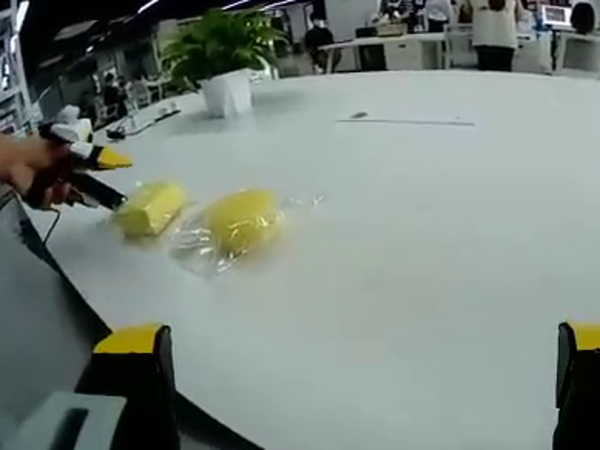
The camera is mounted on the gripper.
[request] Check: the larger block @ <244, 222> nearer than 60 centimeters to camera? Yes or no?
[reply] yes
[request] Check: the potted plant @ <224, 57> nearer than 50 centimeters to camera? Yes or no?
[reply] no
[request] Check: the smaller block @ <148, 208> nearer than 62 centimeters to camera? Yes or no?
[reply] yes
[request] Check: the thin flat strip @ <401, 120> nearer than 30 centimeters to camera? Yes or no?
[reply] no
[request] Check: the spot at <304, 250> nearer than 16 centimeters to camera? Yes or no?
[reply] no
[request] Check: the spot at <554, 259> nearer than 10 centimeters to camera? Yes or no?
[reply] no
